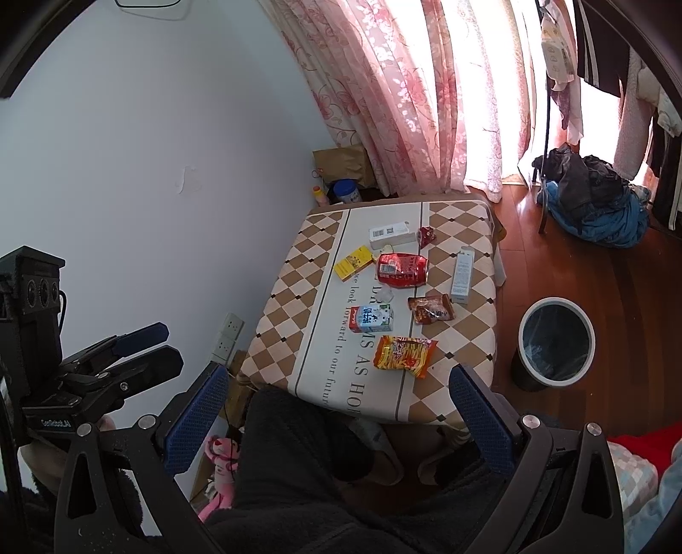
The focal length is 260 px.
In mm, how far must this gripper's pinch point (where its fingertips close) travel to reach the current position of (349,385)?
409

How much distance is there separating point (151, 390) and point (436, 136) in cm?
154.3

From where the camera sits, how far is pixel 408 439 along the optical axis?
756 millimetres

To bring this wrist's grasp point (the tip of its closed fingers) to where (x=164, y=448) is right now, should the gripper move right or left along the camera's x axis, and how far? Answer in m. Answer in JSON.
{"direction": "left", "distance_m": 0.055}

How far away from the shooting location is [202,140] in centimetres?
77.0

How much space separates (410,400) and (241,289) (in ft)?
2.659

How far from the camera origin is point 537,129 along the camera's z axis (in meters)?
0.779

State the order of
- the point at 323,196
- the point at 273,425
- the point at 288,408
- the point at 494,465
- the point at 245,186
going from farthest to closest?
the point at 323,196, the point at 245,186, the point at 288,408, the point at 273,425, the point at 494,465

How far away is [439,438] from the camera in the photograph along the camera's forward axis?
71.7 centimetres

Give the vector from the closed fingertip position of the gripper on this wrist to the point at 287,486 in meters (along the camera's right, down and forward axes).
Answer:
(-0.089, 0.299, 0.224)

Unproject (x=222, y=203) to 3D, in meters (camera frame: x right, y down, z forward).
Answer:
(-0.446, -0.335, 0.903)

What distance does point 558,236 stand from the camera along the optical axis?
89.8 cm

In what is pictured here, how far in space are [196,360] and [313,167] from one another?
117.2cm

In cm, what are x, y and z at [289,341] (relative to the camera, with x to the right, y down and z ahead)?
(-11.9, 12.4, 62.2)

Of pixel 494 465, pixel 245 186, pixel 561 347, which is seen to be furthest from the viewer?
pixel 245 186

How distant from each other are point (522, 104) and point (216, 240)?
1.416m

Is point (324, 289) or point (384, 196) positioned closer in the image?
point (324, 289)

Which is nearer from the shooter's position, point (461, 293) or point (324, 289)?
point (461, 293)

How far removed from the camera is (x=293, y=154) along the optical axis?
122.6cm

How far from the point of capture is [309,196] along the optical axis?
1382 millimetres

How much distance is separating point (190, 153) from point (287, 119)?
63.1 centimetres

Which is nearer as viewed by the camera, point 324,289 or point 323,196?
point 324,289

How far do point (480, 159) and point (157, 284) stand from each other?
1436mm

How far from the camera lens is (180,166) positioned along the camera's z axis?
720 millimetres

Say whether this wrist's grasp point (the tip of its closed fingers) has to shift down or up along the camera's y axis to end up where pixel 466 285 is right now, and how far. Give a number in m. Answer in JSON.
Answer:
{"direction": "up", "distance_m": 0.047}

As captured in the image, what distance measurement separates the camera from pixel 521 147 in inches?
35.58

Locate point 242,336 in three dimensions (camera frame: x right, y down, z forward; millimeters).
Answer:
(-400, 189, 1036)
